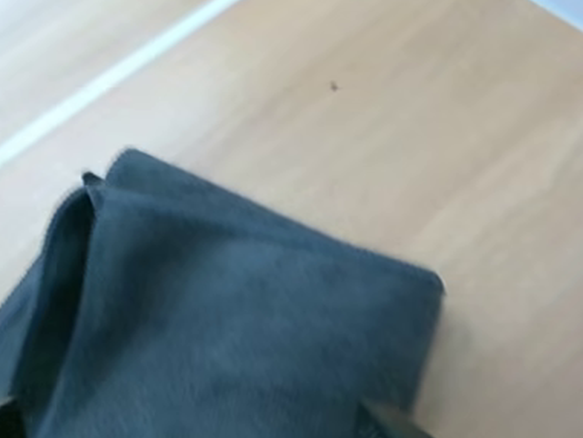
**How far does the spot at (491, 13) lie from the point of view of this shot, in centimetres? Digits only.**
34.3

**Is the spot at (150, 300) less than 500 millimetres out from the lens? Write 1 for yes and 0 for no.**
1

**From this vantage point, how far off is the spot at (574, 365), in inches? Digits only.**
9.6

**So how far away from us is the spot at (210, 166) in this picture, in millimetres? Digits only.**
319

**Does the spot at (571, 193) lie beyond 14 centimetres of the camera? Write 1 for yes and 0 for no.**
1

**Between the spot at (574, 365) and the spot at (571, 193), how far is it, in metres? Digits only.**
0.082

